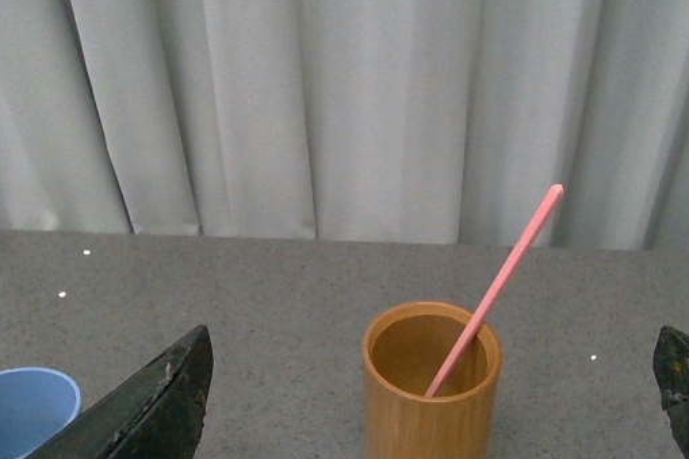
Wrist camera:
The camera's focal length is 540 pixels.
Q: Align with the blue cup: left or right?
A. left
B. right
A: A. left
Q: How far ahead, along the approach direction, is the blue cup from the gripper fingers?
A. 26 inches
B. 5 inches
C. 12 inches
D. 56 inches
A: B. 5 inches
